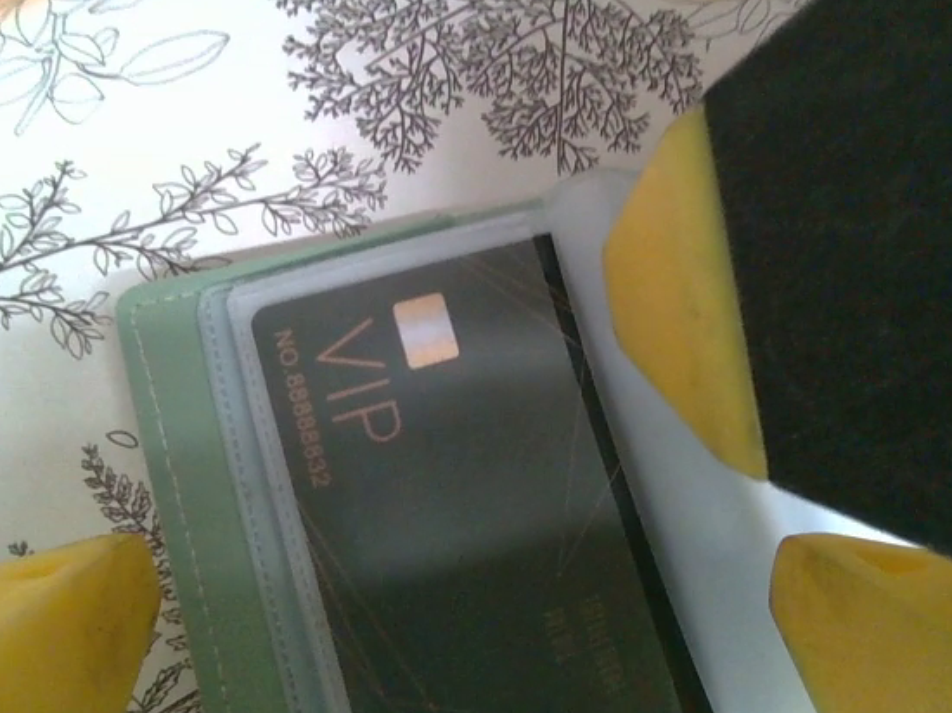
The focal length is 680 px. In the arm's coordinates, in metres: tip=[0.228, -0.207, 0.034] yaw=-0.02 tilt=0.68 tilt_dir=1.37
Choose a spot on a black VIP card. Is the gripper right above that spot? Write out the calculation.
Black VIP card: at (437, 487)
Spot straight below the gripper: (479, 551)
Gap right in the image ≈ -0.006 m
Gap up in the image ≈ 0.010 m
Image right, in the arm's axes = (cos(yaw), sin(yaw)) = (cos(-0.02), sin(-0.02)) = (1.000, -0.020)
Image up, in the arm's axes = (-sin(yaw), cos(yaw)) = (0.020, 1.000)
Move = gap right × image right + gap up × image up = -0.006 × (1.000, -0.020) + 0.010 × (0.020, 1.000) = (-0.006, 0.010) m
Target = tip + move = (0.228, -0.207) + (-0.006, 0.010) = (0.222, -0.197) m
Distance to move = √((-0.006)² + 0.010²) = 0.012 m
Lined up (within 0.02 m)? 0.012 < 0.02, so yes
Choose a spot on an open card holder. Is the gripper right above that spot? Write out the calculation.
Open card holder: at (158, 417)
Spot straight below the gripper: (479, 551)
Gap right in the image ≈ -0.051 m
Gap up in the image ≈ 0.022 m
Image right, in the arm's axes = (cos(yaw), sin(yaw)) = (cos(-0.02), sin(-0.02)) = (1.000, -0.020)
Image up, in the arm's axes = (-sin(yaw), cos(yaw)) = (0.020, 1.000)
Move = gap right × image right + gap up × image up = -0.051 × (1.000, -0.020) + 0.022 × (0.020, 1.000) = (-0.051, 0.023) m
Target = tip + move = (0.228, -0.207) + (-0.051, 0.023) = (0.177, -0.184) m
Distance to move = √((-0.051)² + 0.023²) = 0.056 m
Lined up (within 0.02 m)? 0.056 ≥ 0.02, so no
